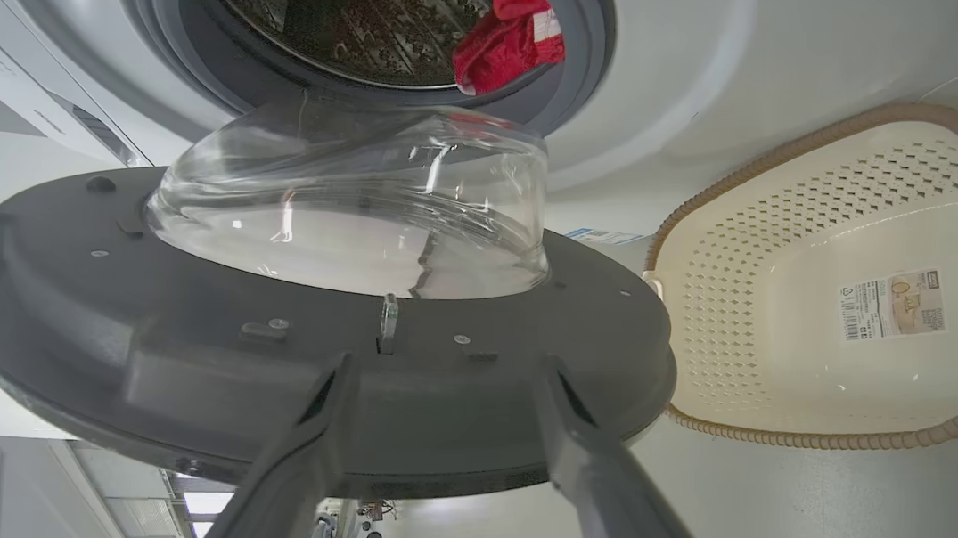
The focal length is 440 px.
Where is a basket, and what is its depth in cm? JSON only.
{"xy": [822, 276], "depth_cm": 43.1}
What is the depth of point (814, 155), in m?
0.338
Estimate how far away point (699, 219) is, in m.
0.458
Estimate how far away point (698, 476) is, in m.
0.546
